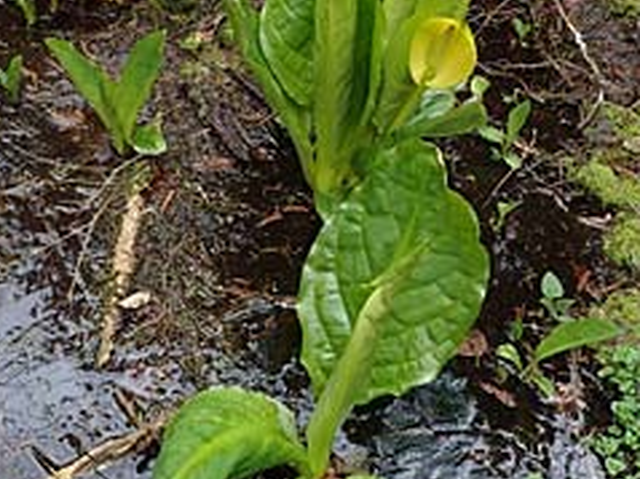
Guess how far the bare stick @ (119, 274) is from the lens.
169 cm
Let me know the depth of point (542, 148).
187 cm
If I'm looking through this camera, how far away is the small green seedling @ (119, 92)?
174 cm
